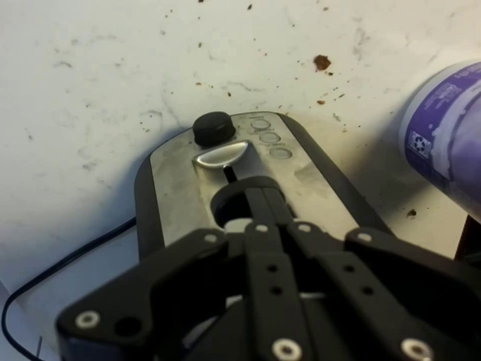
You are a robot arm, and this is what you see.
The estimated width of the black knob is 3 cm.
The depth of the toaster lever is 20 cm.
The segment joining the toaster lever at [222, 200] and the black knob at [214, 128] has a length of 6 cm.
